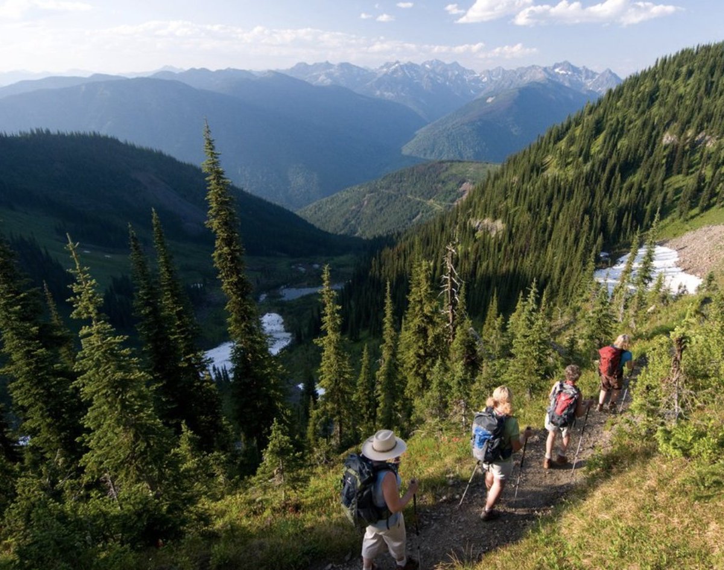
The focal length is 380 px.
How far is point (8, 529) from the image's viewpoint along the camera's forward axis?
10.9 meters

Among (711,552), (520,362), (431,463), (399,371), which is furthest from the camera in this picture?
(399,371)

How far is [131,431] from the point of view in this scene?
13.8 m

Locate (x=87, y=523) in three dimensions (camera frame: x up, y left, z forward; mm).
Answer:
(-5109, 5871, 8195)

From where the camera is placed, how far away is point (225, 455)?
61.1 feet

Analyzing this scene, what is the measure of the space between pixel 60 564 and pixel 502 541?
8.01 m

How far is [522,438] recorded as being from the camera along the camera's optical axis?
35.3ft

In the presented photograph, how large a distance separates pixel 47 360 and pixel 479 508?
847 inches

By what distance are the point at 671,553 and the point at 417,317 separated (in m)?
27.4

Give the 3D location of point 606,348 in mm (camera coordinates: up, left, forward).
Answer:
(-1890, -7265, 11367)

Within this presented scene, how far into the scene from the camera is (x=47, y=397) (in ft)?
63.1

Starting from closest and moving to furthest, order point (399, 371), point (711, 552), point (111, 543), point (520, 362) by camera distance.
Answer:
point (711, 552)
point (111, 543)
point (520, 362)
point (399, 371)

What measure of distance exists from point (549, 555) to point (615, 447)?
4.00m

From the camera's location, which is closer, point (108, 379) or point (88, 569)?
point (88, 569)

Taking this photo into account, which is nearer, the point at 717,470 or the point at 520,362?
the point at 717,470

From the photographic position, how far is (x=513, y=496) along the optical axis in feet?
28.8

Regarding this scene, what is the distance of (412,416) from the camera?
28.8 m

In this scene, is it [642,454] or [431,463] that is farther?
[431,463]

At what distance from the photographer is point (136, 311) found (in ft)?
74.8

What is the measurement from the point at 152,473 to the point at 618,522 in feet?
47.3

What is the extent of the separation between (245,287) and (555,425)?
18154 mm

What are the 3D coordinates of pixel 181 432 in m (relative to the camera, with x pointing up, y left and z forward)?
(-9.28, 11.32, 23.98)

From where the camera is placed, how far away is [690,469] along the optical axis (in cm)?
672
